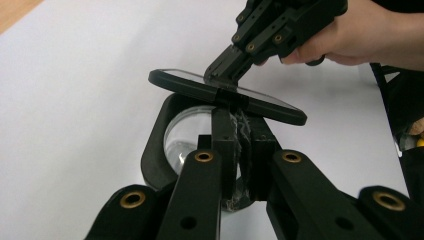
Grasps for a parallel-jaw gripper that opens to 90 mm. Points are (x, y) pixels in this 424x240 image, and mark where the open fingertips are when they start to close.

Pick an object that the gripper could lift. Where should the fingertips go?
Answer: [[268, 116], [274, 155]]

